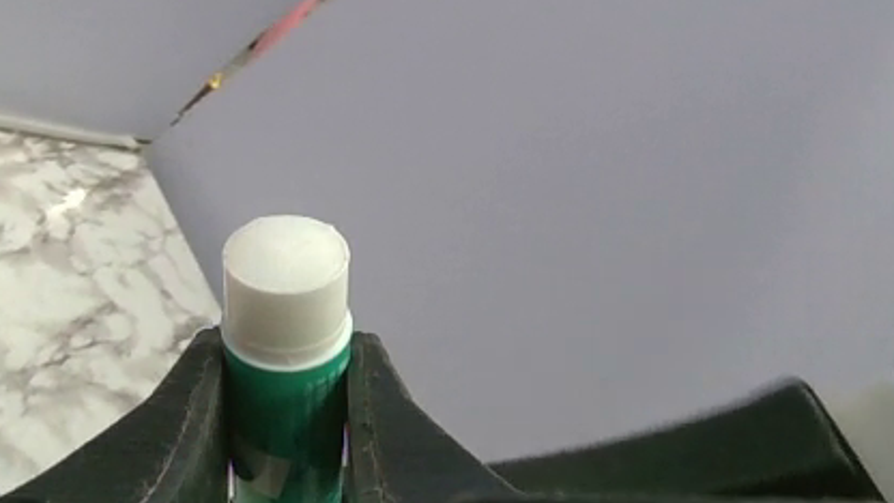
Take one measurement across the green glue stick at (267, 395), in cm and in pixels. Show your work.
Real size ~ 1.5 cm
Opposite edges: (226, 395), (342, 395)
Apparent size = 342 - 226 = 116 px
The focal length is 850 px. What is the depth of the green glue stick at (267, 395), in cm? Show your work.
Depth = focal length * real size / apparent size = 850 * 1.5 / 116 = 11.0 cm
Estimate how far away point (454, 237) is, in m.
0.856
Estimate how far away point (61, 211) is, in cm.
78.9
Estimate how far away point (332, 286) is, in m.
0.114
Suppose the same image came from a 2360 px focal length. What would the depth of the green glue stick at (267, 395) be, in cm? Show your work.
Depth = focal length * real size / apparent size = 2360 * 1.5 / 116 = 30.5 cm
